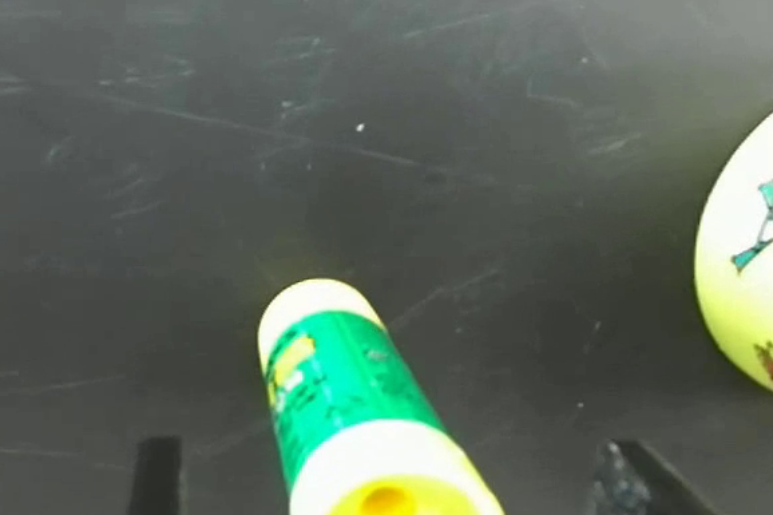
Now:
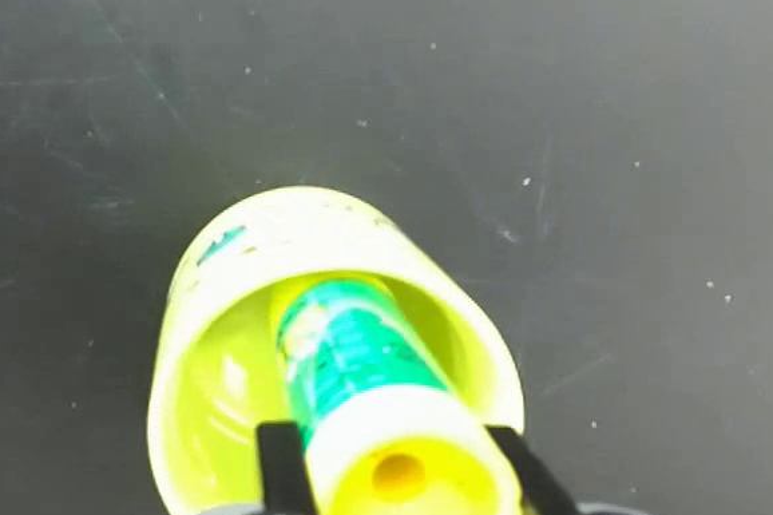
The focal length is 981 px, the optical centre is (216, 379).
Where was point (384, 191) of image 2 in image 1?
out of view
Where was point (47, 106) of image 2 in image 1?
[529, 36]
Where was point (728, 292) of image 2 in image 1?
out of view
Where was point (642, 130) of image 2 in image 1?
out of view
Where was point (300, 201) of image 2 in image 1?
out of view
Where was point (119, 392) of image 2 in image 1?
[636, 380]
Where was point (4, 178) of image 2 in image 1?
[479, 141]
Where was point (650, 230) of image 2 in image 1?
out of view
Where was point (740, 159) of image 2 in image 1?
out of view
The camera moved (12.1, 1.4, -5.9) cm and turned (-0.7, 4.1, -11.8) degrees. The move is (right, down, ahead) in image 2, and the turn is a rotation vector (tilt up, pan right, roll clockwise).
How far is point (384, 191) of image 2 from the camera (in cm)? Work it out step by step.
Match in image 1: out of view, so can't triangulate
Depth by eye ~ 30.1 cm
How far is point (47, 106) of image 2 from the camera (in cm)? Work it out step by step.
Match in image 1: (529, 36)
Lens distortion: small
With the camera's turn undone = (529, 36) rotated by (0.7, -4.1, 11.8) degrees = (518, 93)
Parallax in x = 518 - 47 = 471 px
Pixels from centre = 518 - 216 = 302 px
Depth = (focal length * move right - pixels from centre * move ahead) / parallax = (981 * 12.1 - 302 * (-5.9)) / 471 = (11870.1 - (-1781.8)) / 471 = 13651.9 / 471 = 29.0 cm
